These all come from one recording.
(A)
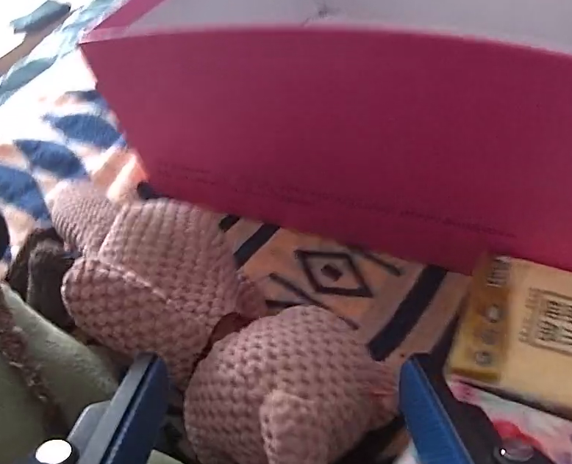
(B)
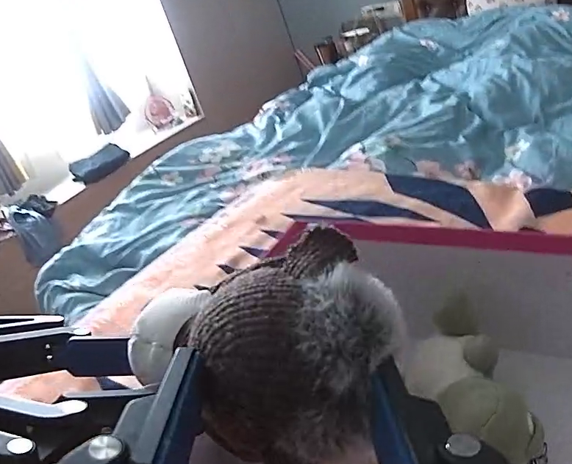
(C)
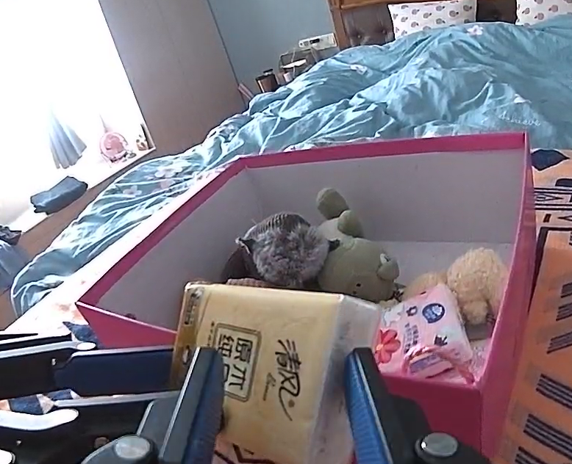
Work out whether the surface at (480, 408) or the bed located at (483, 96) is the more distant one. bed located at (483, 96)
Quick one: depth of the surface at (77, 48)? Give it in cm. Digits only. 229.1
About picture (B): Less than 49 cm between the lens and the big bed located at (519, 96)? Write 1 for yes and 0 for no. 0
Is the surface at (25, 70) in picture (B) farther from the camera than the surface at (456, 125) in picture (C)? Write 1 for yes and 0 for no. 1
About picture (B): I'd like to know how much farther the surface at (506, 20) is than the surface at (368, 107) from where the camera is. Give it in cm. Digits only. 20.3
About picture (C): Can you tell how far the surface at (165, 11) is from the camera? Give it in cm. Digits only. 248.2
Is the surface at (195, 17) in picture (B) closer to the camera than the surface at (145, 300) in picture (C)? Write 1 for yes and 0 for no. 0
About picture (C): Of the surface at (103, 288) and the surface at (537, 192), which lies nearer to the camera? surface at (103, 288)
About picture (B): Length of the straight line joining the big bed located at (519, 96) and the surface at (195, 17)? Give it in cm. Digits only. 191.7
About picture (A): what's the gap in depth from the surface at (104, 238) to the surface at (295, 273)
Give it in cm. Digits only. 3.7
